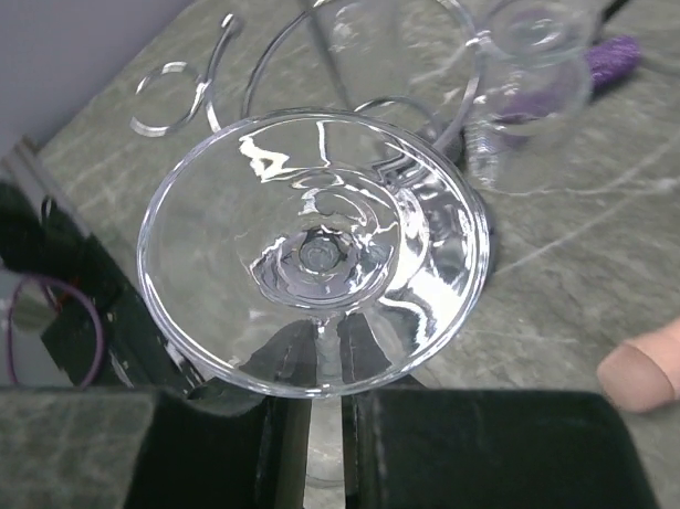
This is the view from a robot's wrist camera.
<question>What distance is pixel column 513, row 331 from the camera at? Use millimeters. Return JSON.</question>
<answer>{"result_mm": 382}</answer>
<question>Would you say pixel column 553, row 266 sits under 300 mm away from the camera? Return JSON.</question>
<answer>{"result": false}</answer>
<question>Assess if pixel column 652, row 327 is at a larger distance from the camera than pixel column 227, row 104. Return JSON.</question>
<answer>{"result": false}</answer>
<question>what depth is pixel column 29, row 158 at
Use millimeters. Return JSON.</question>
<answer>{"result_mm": 696}</answer>
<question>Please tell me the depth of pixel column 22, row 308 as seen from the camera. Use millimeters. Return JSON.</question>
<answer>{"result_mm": 572}</answer>
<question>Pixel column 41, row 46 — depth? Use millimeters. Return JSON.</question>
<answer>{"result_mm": 661}</answer>
